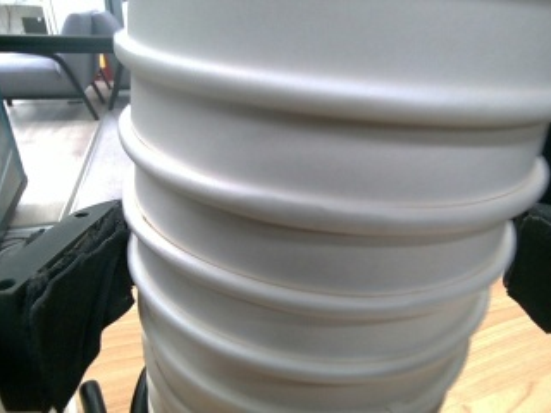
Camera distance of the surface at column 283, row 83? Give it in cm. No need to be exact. 4 centimeters.
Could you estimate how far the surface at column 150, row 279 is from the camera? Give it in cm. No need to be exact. 6 centimeters.
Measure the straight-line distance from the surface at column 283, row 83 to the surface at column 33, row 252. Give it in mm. 57 millimeters.
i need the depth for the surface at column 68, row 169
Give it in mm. 2098 millimeters.
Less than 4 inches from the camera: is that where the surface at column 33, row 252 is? Yes.
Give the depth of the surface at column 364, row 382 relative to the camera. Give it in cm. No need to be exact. 6 centimeters.
